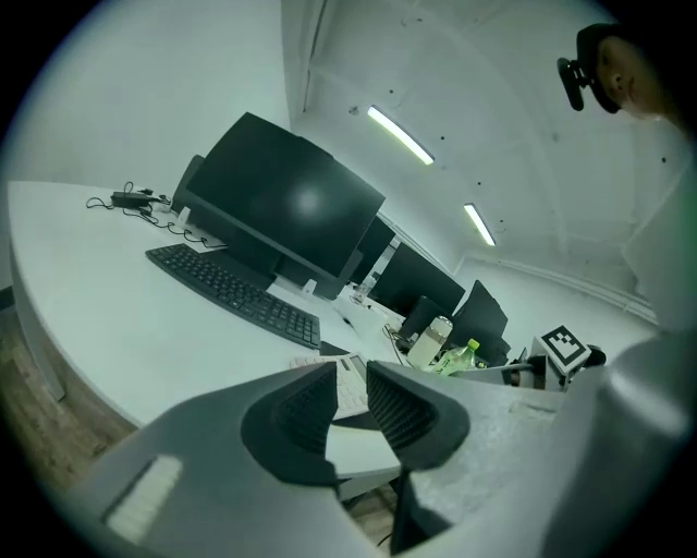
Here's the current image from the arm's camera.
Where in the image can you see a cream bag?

There isn't a cream bag in this view.

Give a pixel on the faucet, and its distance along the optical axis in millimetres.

I don't see the faucet anywhere in the frame.

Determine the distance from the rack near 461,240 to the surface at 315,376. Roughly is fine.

The camera can't see the rack from here.

Estimate how far from the lens the calculator is. Roughly is fine.

approx. 244 mm

